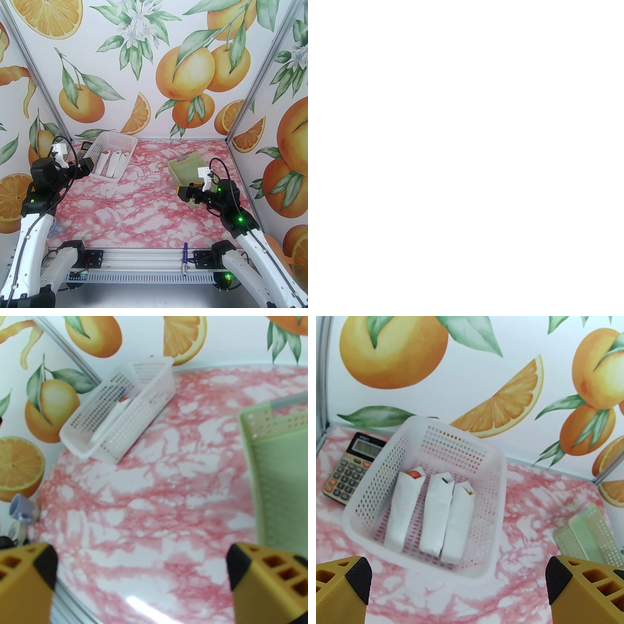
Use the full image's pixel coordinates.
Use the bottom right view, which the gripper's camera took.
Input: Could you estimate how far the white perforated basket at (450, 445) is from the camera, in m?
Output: 0.521 m
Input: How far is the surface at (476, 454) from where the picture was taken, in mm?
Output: 527 mm
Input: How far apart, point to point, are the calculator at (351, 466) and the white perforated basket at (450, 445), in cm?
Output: 25.5 cm
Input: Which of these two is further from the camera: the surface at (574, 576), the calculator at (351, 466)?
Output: the calculator at (351, 466)
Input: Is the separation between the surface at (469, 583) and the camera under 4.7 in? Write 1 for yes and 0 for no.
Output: 0
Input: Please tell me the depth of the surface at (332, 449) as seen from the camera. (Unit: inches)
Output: 17.3 in
